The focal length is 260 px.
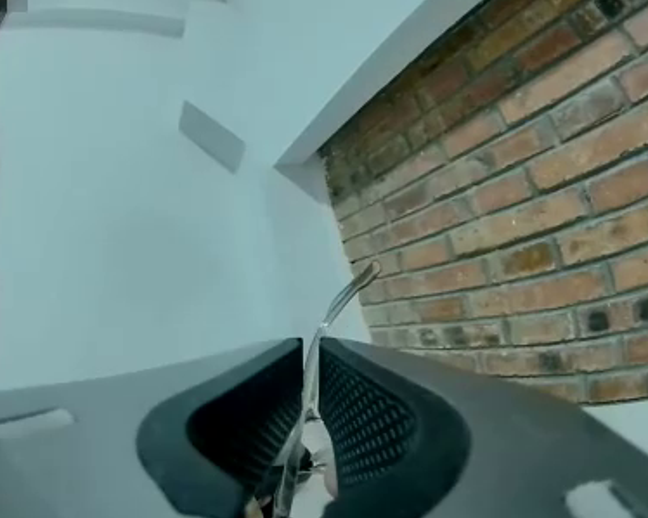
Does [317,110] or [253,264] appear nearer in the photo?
[317,110]

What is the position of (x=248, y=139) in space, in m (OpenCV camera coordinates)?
(-0.213, -0.330, 0.659)

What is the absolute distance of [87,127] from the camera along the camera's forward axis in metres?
0.500

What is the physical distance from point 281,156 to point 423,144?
35.0 cm

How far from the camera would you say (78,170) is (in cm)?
48.6

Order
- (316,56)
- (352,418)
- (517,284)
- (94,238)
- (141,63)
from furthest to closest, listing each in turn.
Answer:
(141,63), (94,238), (316,56), (517,284), (352,418)

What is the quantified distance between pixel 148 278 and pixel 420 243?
0.616m

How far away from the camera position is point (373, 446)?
3.18 inches

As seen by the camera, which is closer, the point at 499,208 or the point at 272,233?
the point at 499,208

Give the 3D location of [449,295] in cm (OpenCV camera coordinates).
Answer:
(24.6, 7.7, 49.2)

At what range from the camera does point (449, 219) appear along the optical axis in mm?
464

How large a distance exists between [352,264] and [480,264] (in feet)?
1.133

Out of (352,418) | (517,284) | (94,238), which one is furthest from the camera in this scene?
(94,238)

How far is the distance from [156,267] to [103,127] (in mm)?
430

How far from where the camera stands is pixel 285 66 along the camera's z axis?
523mm

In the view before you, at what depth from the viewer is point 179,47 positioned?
0.641 meters

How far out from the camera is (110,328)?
490 millimetres

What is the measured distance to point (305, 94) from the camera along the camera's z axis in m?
0.490

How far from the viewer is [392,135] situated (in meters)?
0.526

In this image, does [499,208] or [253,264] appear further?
[253,264]

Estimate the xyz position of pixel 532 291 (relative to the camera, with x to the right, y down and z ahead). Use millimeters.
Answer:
(337, 65, 366)

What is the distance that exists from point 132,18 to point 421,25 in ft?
3.243

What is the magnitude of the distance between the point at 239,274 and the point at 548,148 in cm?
68.2
